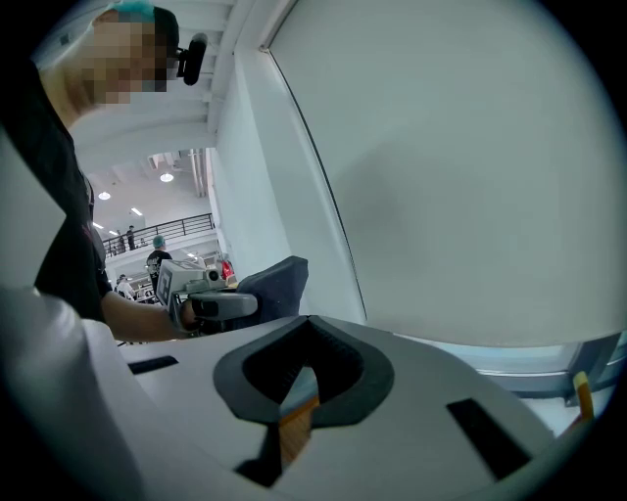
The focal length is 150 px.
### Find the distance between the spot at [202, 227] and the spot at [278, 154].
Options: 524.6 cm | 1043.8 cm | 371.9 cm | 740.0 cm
740.0 cm

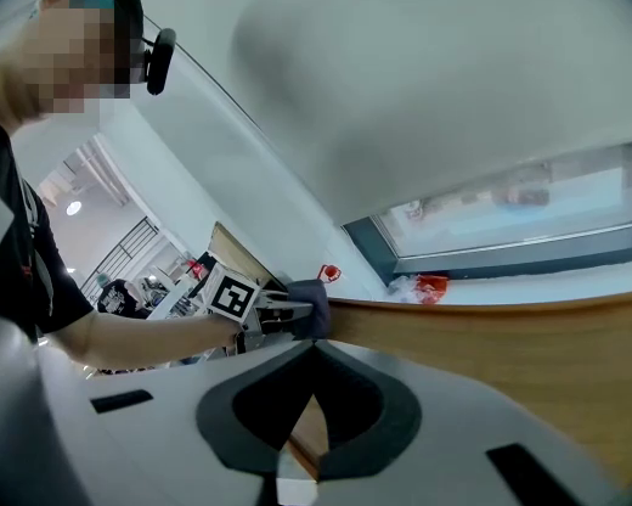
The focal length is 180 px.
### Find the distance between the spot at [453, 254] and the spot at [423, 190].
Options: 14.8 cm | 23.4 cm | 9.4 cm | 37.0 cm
37.0 cm

